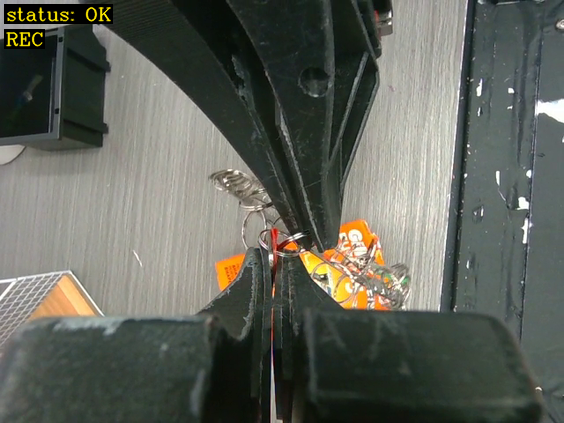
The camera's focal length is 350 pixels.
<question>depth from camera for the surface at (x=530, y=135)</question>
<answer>approximately 337 millimetres</answer>
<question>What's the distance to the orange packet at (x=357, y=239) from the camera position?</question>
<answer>approximately 356 millimetres</answer>
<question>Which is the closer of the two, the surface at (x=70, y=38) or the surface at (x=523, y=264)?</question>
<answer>the surface at (x=523, y=264)</answer>
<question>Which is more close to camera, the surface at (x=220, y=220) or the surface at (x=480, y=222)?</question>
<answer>the surface at (x=480, y=222)</answer>
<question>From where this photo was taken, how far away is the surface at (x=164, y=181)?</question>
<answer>approximately 450 millimetres</answer>
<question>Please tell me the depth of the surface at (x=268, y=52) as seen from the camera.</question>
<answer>approximately 86 millimetres</answer>
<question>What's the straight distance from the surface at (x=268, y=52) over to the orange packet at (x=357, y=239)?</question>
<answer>approximately 289 millimetres</answer>
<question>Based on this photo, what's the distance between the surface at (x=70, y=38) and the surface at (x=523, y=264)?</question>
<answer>approximately 568 millimetres</answer>
